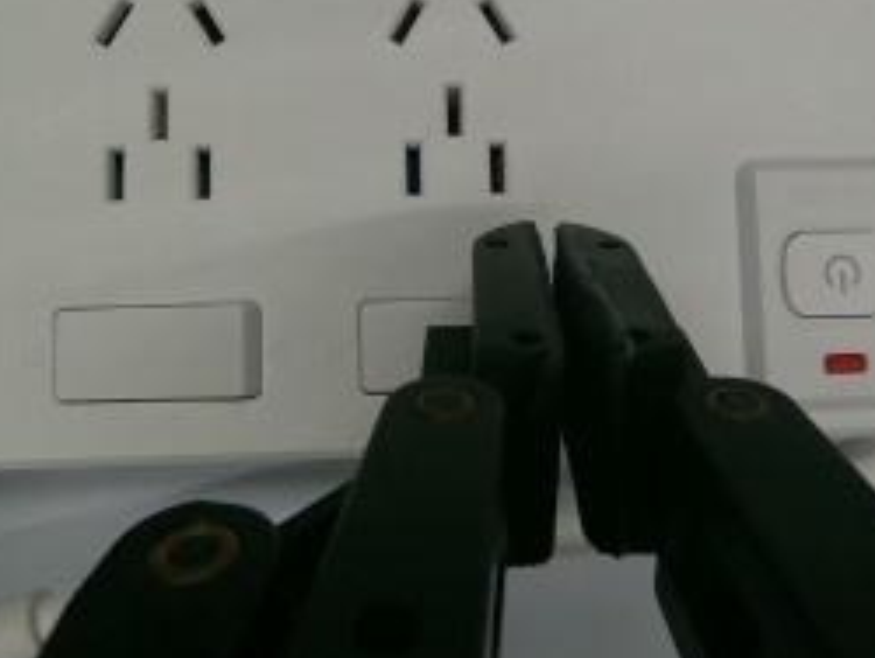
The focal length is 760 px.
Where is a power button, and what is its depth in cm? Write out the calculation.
Position in the image: (841, 264)
Endpoints: (841, 232), (841, 316)
Span in pixels = 316 - 232 = 84 px
Real span ≈ 1.3 cm
Distance = focal length × real span / span in pixels = 760 × 1.3 / 84 = 11.8 cm
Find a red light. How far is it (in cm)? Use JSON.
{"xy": [841, 362], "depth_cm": 11.5}
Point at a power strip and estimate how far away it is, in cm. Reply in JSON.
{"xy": [152, 131], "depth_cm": 11.3}
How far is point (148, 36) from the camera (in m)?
0.113
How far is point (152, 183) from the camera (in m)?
0.112
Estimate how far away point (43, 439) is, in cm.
10.8
